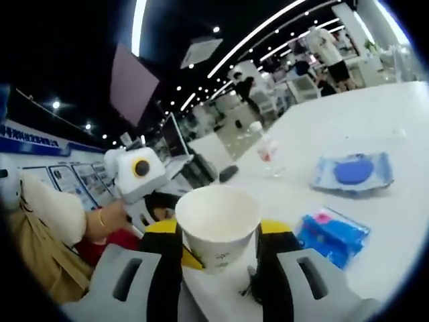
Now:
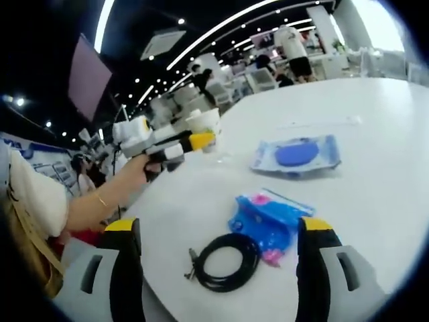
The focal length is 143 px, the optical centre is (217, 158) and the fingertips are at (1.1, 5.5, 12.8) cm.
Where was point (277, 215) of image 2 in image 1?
[339, 235]
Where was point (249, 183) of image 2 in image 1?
[310, 200]
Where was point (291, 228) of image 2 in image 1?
[350, 247]
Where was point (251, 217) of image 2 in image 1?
[313, 236]
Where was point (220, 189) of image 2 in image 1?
[281, 206]
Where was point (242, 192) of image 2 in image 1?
[306, 211]
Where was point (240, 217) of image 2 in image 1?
[302, 236]
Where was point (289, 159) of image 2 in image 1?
[348, 177]
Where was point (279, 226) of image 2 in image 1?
[340, 245]
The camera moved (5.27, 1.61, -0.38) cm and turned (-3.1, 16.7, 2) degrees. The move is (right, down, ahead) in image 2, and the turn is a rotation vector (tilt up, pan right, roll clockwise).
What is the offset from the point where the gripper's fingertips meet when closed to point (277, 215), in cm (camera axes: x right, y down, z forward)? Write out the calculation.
Same point in image 1: (339, 235)
Lens distortion: too large to triangulate
Estimated depth ≈ 18.4 cm
Right of the camera ≈ 8.9 cm
Down from the camera ≈ 8.4 cm
From the fingertips = (right, down, depth) − fingertips = (8.9, 8.4, 18.4) − (1.1, 5.5, 12.8) = (7.8, 2.9, 5.6) cm
Between the fingers? no
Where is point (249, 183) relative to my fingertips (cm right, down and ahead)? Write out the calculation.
Same point in image 1: (310, 200)
Lens distortion: too large to triangulate
Estimated depth ≈ 31.1 cm
Right of the camera ≈ 7.3 cm
Down from the camera ≈ 5.6 cm
From the fingertips = (right, down, depth) − fingertips = (7.3, 5.6, 31.1) − (1.1, 5.5, 12.8) = (6.2, 0.1, 18.3) cm
Between the fingers? no
